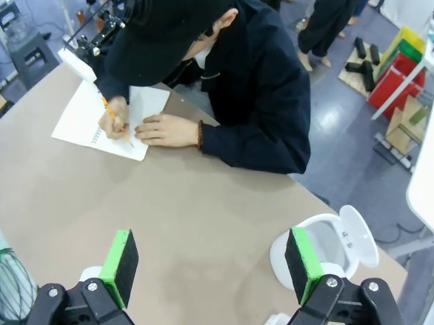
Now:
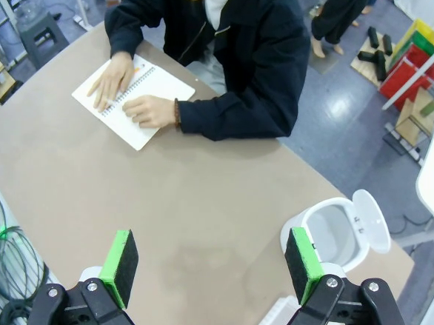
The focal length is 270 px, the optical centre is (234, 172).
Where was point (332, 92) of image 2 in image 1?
[320, 105]
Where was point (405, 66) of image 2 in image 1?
[393, 75]
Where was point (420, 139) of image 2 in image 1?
[410, 147]
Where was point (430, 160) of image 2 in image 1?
[420, 167]
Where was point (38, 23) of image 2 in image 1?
[28, 43]
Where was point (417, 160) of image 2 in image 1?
[408, 168]
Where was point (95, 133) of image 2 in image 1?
[83, 156]
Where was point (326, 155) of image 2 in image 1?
[316, 168]
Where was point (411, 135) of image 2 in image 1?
[401, 144]
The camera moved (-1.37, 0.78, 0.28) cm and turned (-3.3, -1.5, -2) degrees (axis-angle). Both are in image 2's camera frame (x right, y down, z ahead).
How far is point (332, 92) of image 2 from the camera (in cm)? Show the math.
Same point in image 1: (320, 105)
Lens distortion: too large to triangulate
Depth by eye ≈ 184.5 cm
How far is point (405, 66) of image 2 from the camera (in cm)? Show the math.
Same point in image 1: (393, 75)
Lens distortion: too large to triangulate
Depth by eye ≈ 155.7 cm
